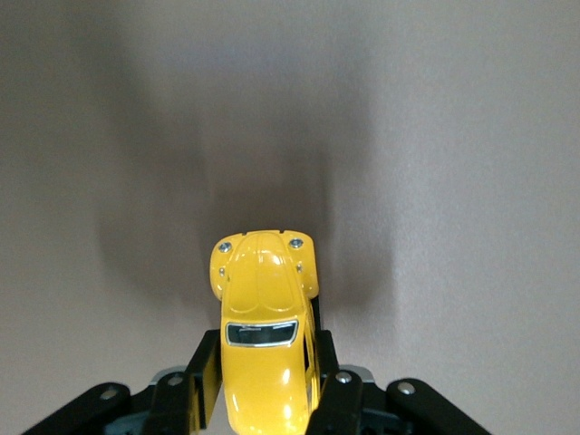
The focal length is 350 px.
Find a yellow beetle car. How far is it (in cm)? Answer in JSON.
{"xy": [263, 271], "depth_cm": 13.8}
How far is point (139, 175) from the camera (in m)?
0.165
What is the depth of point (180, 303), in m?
0.172
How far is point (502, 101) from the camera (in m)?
0.148
